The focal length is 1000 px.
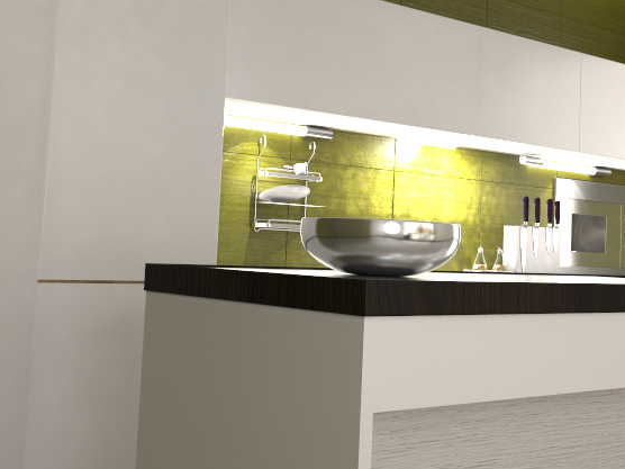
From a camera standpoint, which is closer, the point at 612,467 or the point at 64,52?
the point at 612,467

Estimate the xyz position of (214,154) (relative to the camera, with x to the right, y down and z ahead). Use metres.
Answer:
(-0.29, -0.23, 2.91)

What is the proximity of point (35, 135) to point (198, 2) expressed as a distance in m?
0.63

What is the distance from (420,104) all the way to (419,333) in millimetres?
2161

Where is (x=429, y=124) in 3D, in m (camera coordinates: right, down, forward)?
(0.43, -0.41, 3.64)

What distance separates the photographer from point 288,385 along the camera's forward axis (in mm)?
1621

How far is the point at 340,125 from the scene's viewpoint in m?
3.66

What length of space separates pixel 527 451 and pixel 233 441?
0.65 m

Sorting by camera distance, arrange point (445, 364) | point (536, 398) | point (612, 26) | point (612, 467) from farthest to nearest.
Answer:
point (612, 26)
point (612, 467)
point (536, 398)
point (445, 364)

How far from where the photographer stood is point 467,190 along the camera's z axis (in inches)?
167

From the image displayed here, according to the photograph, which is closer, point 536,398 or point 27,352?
point 536,398

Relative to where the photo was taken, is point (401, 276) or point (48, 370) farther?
point (48, 370)

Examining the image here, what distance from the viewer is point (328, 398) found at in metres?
1.54

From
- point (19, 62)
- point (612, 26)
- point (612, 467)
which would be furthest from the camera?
point (612, 26)

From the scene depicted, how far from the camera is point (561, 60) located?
412cm

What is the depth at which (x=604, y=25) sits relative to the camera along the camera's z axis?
486 centimetres

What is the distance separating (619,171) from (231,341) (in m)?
3.64

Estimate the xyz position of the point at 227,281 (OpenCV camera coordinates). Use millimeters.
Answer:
(-148, 82, 1766)

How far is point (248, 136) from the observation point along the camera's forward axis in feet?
11.6

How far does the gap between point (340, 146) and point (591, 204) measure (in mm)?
1593

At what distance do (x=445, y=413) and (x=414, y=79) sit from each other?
1.93m

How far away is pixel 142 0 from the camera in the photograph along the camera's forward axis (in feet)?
9.02

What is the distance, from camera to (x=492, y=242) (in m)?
4.36
